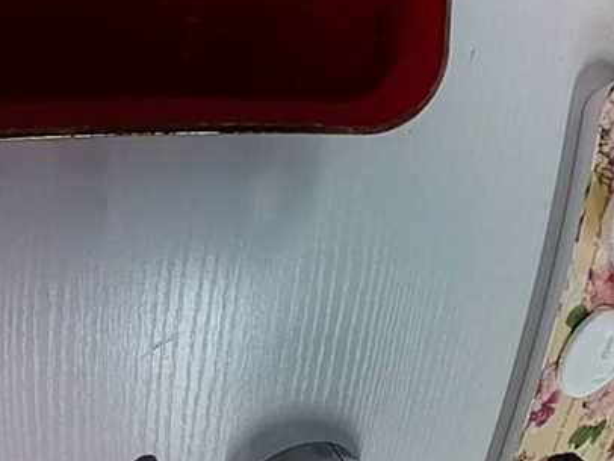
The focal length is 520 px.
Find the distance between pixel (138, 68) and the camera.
14.1 cm
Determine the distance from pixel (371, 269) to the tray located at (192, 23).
10.6 cm
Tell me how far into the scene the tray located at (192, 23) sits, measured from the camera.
14.3 cm
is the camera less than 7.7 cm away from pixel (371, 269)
nope
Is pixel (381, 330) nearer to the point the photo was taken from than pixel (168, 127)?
nope
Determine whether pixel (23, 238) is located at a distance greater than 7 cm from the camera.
yep
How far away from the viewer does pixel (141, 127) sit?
13.2 cm
